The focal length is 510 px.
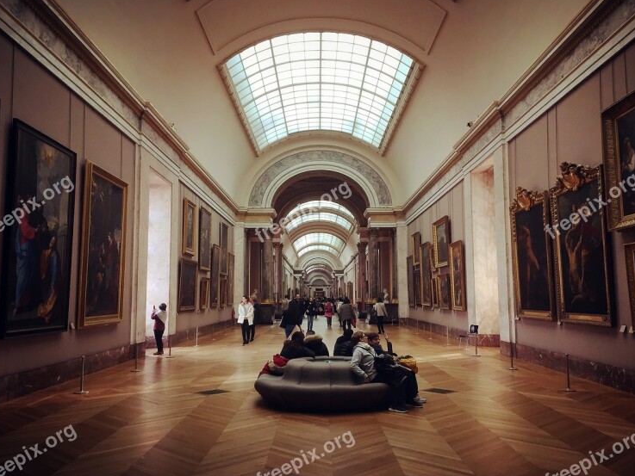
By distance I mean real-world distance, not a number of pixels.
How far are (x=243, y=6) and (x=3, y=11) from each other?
924cm

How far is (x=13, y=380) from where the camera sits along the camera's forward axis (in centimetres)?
765

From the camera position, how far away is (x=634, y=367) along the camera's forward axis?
7743 millimetres

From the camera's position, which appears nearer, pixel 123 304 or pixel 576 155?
pixel 576 155

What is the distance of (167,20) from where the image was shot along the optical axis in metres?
13.1

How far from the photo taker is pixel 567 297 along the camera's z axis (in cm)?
984

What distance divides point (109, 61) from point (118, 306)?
17.6ft

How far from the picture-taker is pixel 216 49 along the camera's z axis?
658 inches

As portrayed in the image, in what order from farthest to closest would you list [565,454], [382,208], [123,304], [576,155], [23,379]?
[382,208], [123,304], [576,155], [23,379], [565,454]

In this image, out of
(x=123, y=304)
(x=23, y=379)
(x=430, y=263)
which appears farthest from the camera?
(x=430, y=263)

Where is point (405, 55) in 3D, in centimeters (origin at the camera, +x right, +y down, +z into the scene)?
(324, -672, 1890)

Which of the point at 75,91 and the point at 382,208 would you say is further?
the point at 382,208

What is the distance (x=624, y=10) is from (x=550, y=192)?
3600 mm

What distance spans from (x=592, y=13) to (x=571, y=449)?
721cm

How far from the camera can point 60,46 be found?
30.1 feet

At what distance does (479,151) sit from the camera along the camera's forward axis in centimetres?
1546

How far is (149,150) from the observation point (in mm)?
14246

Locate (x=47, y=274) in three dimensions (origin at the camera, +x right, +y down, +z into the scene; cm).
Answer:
(-451, 61, 867)

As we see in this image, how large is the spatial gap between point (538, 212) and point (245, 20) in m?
10.8

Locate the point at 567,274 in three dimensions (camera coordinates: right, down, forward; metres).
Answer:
(4.80, 0.70, 9.84)

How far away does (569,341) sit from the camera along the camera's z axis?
9.93 m

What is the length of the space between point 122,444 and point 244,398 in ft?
8.51
